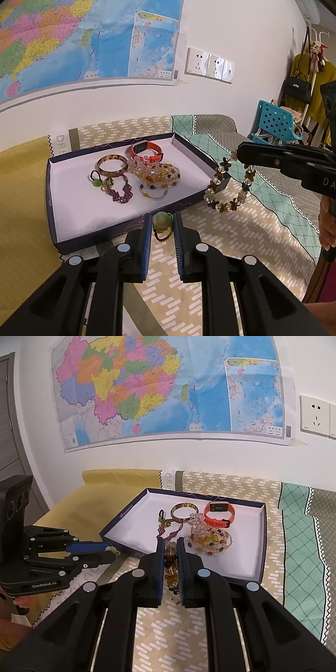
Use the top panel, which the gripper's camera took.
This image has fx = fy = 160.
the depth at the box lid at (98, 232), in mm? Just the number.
158
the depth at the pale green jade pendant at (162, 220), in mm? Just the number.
119
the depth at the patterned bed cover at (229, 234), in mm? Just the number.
212
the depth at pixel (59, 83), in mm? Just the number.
247
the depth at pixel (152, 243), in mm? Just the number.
187
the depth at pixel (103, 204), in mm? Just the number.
220
